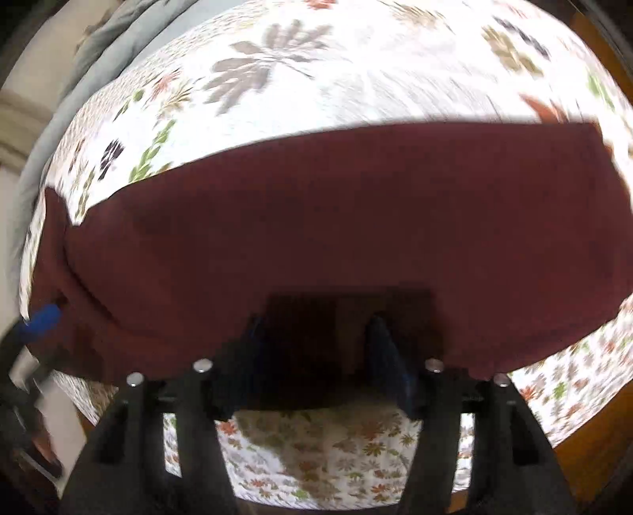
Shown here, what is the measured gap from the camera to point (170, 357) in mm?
141

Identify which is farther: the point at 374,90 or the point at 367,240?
the point at 374,90

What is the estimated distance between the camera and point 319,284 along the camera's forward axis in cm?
13.5

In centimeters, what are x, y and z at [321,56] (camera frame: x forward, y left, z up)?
(18.1, -0.3, 20.5)

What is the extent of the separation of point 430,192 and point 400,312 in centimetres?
7.3

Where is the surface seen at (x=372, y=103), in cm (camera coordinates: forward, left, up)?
(15.4, -4.1, 11.9)

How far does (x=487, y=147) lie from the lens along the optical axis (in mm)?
128

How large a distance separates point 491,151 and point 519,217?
0.051 meters

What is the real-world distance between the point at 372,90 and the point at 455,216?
0.397 feet

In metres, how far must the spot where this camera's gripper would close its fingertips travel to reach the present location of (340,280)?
0.028

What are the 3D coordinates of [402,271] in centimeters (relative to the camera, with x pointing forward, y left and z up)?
(12.8, -4.6, -0.6)

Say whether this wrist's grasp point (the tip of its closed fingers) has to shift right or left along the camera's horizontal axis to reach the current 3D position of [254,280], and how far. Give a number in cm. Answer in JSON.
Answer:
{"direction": "left", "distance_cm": 3.9}

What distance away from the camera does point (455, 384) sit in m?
0.066

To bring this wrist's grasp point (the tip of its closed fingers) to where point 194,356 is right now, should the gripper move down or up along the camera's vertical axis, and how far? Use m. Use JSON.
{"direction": "down", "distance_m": 0.028}

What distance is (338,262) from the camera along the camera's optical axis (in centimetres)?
13.5

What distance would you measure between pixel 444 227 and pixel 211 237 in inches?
5.75

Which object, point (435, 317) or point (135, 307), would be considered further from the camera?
point (135, 307)

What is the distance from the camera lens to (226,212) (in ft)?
0.497

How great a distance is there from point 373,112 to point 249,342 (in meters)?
0.170

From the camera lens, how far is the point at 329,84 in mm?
168

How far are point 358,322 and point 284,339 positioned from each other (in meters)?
0.043

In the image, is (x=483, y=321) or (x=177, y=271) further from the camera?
(x=177, y=271)

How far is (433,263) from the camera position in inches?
4.92

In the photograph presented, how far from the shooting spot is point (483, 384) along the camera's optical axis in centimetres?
6.8

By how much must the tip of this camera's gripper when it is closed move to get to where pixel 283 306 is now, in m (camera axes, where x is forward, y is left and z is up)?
(0.007, 0.021, 0.010)
